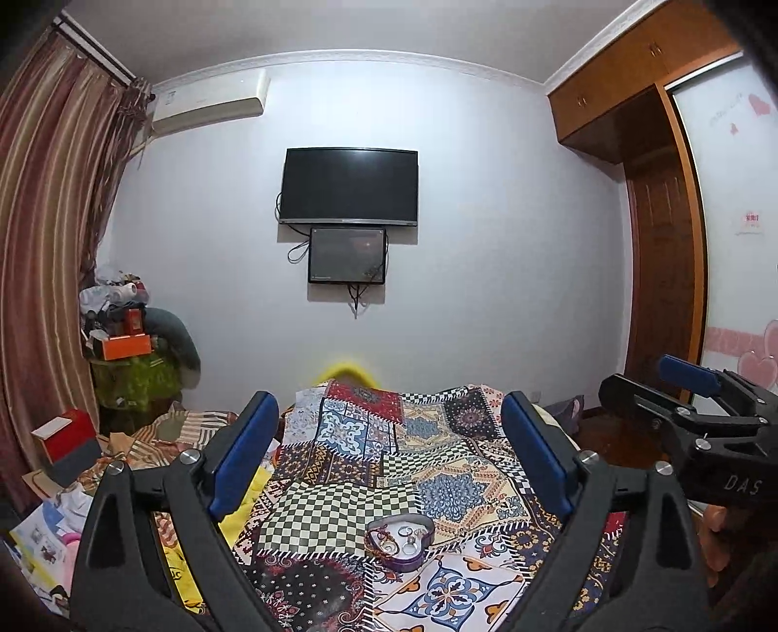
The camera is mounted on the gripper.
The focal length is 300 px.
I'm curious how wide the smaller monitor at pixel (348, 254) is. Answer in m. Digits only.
0.405
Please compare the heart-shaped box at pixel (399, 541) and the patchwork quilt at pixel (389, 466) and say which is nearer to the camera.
heart-shaped box
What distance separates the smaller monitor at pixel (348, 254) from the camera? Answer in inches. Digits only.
58.8
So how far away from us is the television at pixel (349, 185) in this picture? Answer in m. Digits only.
1.468
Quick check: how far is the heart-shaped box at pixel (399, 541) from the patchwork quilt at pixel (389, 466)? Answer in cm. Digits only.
27.8
